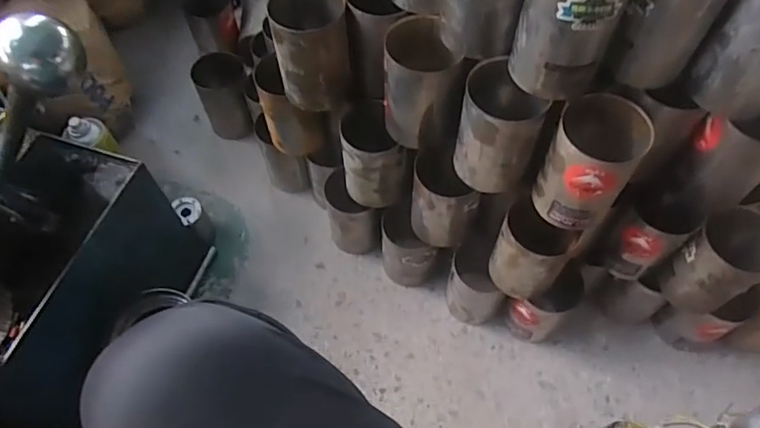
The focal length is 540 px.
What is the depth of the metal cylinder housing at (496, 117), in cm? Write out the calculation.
Endpoints: (507, 59), (462, 181)
Actual size ≈ 15.2 cm
Apparent size = √((507 - 462)² + (181 - 59)²) = 130 px
Distance = focal length × actual size / apparent size = 540 × 15.2 / 130 = 63.1 cm
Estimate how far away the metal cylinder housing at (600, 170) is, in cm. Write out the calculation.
Endpoints: (620, 96), (566, 229)
Actual size ≈ 16.1 cm
Apparent size = √((620 - 566)² + (229 - 96)²) = 144 px
Distance = focal length × actual size / apparent size = 540 × 16.1 / 144 = 60.4 cm
